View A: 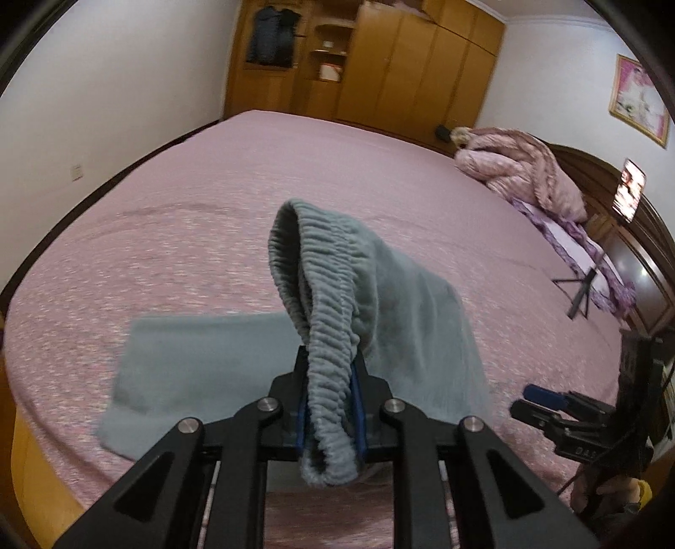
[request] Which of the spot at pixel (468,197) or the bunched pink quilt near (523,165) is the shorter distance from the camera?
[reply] The spot at pixel (468,197), it seems.
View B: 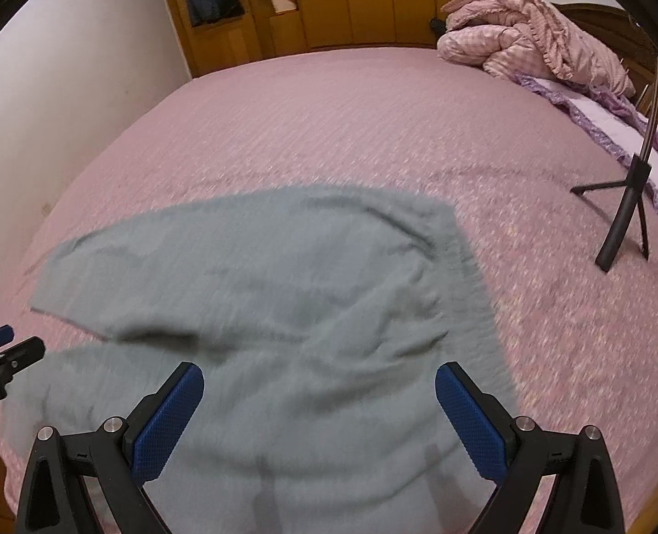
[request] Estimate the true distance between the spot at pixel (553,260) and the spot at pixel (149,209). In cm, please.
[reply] Straight line: 49.3 cm.
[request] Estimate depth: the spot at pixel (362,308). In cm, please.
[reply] It's roughly 20.8 cm from the lens.
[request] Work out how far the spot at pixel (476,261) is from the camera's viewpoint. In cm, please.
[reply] Approximately 22.3 cm.
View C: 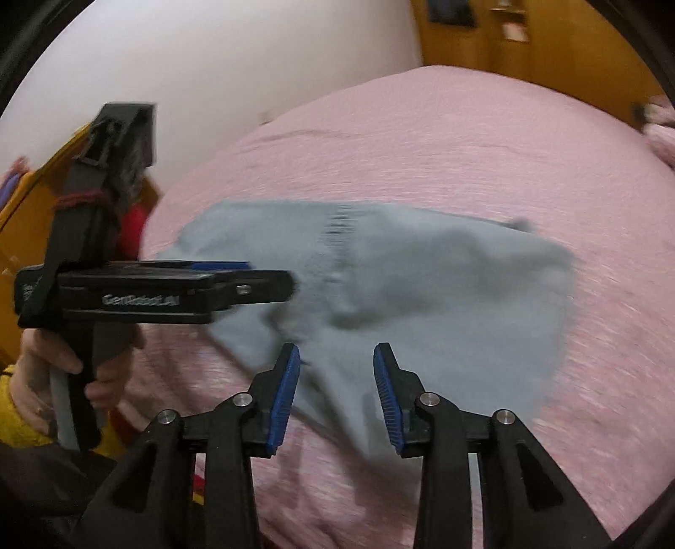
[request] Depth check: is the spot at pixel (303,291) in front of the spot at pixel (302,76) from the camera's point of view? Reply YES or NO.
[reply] YES
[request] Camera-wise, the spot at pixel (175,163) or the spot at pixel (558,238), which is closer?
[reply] The spot at pixel (558,238) is the nearer one.
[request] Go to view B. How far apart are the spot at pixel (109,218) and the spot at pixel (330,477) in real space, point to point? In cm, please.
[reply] Straight line: 46.1 cm.
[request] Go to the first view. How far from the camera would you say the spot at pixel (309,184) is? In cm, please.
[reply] That's 51.1 cm.
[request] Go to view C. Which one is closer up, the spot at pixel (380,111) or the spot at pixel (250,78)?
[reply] Going with the spot at pixel (380,111).
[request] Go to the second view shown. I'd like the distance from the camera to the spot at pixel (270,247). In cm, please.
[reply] It's about 25.8 cm away.
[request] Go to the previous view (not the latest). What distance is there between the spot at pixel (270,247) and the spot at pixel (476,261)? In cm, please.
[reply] About 18.6 cm.
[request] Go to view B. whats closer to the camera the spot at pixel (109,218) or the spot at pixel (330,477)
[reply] It looks like the spot at pixel (330,477) is nearer.
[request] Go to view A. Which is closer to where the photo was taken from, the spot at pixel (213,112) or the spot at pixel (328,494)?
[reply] The closer one is the spot at pixel (328,494).
